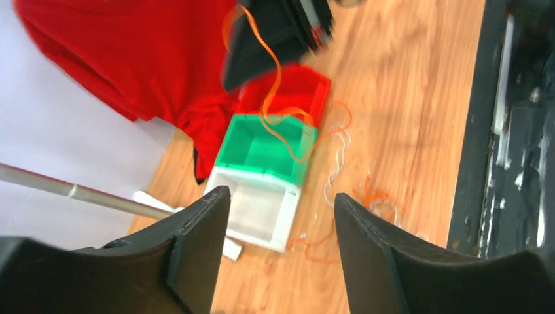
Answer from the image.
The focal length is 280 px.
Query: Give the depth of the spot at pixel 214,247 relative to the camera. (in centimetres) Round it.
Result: About 12 cm.
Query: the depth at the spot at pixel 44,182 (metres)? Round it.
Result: That's 0.41 m.
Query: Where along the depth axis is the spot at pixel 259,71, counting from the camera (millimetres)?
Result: It's roughly 238 mm from the lens.
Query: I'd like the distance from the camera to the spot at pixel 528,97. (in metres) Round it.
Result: The camera is 0.44 m from the spot at pixel 528,97.
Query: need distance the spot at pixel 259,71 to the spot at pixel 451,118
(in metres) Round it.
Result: ~0.40 m
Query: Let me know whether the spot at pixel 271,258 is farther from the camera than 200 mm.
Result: yes
